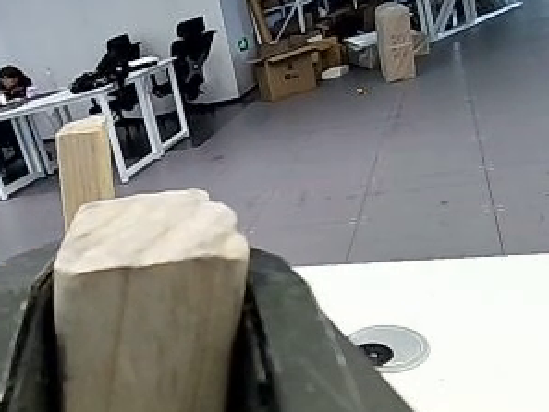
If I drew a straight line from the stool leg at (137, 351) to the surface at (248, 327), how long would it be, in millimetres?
14 mm
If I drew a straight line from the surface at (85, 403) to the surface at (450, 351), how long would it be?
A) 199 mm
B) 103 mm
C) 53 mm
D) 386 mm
D) 386 mm
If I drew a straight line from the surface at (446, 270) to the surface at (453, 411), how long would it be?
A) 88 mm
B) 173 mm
B) 173 mm
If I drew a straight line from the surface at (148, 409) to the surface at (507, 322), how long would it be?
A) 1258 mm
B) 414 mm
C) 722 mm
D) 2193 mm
B) 414 mm
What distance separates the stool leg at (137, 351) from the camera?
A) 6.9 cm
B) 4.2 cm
A) 6.9 cm
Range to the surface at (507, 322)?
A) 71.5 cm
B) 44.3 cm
B) 44.3 cm
